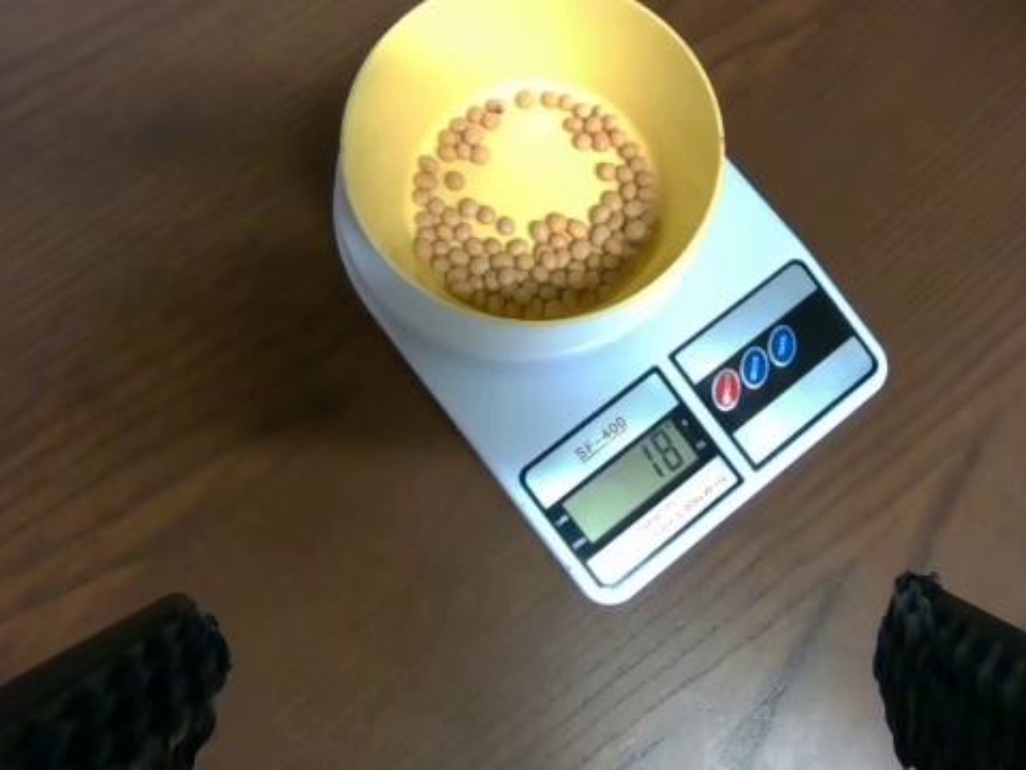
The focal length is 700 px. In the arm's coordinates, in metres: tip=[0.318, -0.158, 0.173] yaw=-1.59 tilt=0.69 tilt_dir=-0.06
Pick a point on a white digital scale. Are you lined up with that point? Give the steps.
White digital scale: pixel (800, 396)
Where the gripper would land if lowered vertically: (534, 580)
Gap right in the picture ~ 0.104 m
Gap up in the picture ~ 0.070 m
Picture right, in the arm's axes = (cos(yaw), sin(yaw)) = (cos(-1.59), sin(-1.59)) = (-0.019, -1.000)
Picture up, in the arm's axes = (-sin(yaw), cos(yaw)) = (1.000, -0.019)
Move = gap right * picture right + gap up * picture up = 0.104 * (-0.019, -1.000) + 0.070 * (1.000, -0.019) = (0.068, -0.105) m
New position = tip + move = (0.318, -0.158) + (0.068, -0.105) = (0.386, -0.263) m
Length of the move = sqrt(0.068**2 + (-0.105)**2) = 0.125 m
Lined up (within 0.02 m)? 0.125 >= 0.02, so no
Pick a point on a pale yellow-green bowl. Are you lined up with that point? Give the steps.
Pale yellow-green bowl: pixel (535, 159)
Where the gripper would land if lowered vertically: (534, 580)
Gap right in the picture ~ -0.002 m
Gap up in the picture ~ 0.154 m
Picture right, in the arm's axes = (cos(yaw), sin(yaw)) = (cos(-1.59), sin(-1.59)) = (-0.019, -1.000)
Picture up, in the arm's axes = (-sin(yaw), cos(yaw)) = (1.000, -0.019)
Move = gap right * picture right + gap up * picture up = -0.002 * (-0.019, -1.000) + 0.154 * (1.000, -0.019) = (0.154, -0.001) m
New position = tip + move = (0.318, -0.158) + (0.154, -0.001) = (0.472, -0.159) m
Length of the move = sqrt(0.154**2 + (-0.001)**2) = 0.154 m
Lined up (within 0.02 m)? 0.154 >= 0.02, so no
